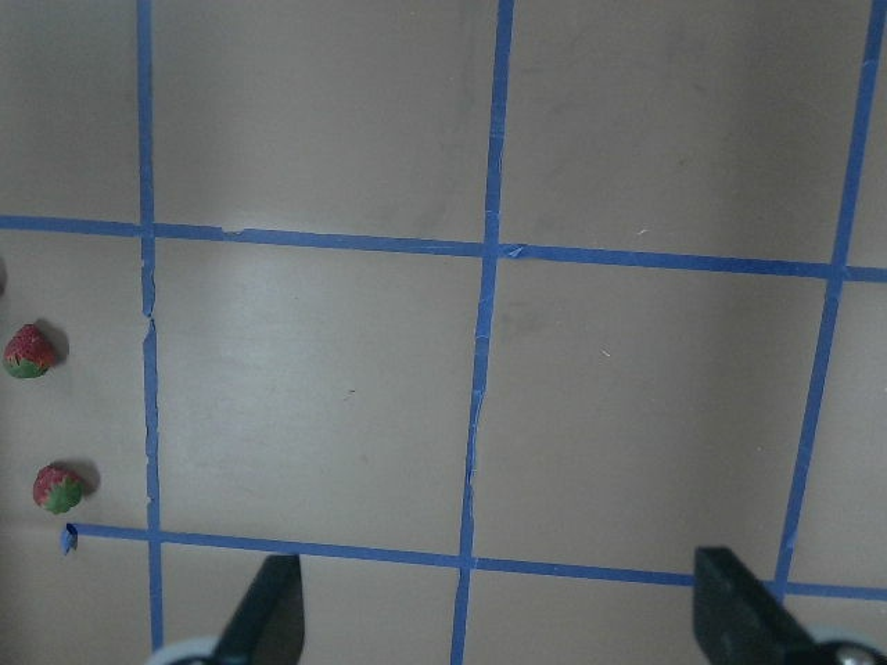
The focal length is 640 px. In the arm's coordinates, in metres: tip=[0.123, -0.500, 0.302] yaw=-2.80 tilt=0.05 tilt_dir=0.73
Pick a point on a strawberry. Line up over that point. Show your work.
Strawberry: pixel (29, 353)
Where the gripper would land: (486, 362)
Offset right in the image ≈ -0.324 m
Offset up in the image ≈ 0.015 m
Image right, in the arm's axes = (cos(yaw), sin(yaw)) = (cos(-2.80), sin(-2.80)) = (-0.942, -0.335)
Image up, in the arm's axes = (-sin(yaw), cos(yaw)) = (0.335, -0.942)
Move = offset right × image right + offset up × image up = -0.324 × (-0.942, -0.335) + 0.015 × (0.335, -0.942) = (0.310, 0.094) m
Target = tip + move = (0.123, -0.500) + (0.310, 0.094) = (0.433, -0.406) m
Length of the move = √(0.310² + 0.094²) = 0.324 m
Lined up before the move (within 0.02 m)? 0.324 ≥ 0.02, so no
